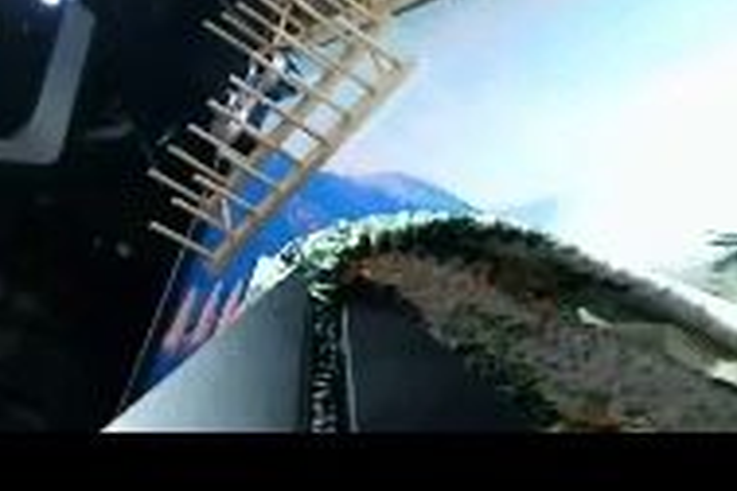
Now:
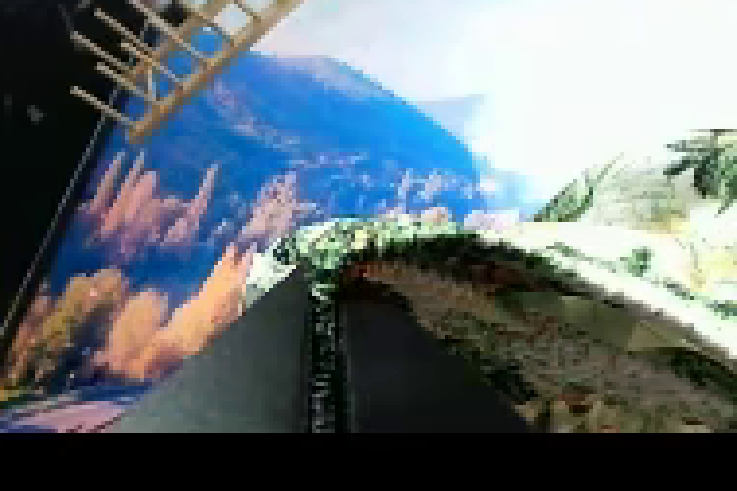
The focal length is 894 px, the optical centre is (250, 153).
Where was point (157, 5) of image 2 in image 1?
[228, 137]
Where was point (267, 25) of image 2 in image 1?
[333, 146]
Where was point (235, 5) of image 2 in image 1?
[301, 130]
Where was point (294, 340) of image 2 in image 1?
on the gripper
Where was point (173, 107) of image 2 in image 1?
[248, 234]
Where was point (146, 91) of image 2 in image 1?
[221, 221]
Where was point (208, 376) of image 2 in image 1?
on the gripper
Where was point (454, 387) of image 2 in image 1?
on the gripper
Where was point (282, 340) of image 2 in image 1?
on the gripper
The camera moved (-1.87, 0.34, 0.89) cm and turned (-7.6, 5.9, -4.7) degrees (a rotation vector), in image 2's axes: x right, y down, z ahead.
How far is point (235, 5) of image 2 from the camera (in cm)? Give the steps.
Same point in image 1: (301, 130)
Lens distortion: small
Without the rotation = (301, 130) rotated by (7.6, -5.9, 4.7) degrees = (216, 11)
Shift in x = 216 - 235 = -19 px
Pixels from centre = 216 - 250 = -34 px
Depth = (focal length * move right - pixels from centre * move ahead) / shift = (894 * (-1.87) - (-34) * 0.89) / (-19) = (-1671.78 - (-30.26)) / (-19) = -1641.52 / (-19) = 86.4 cm
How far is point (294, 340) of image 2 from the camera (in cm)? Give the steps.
Same point in image 1: it moves with the camera, so can't triangulate
Depth: about 12.9 cm
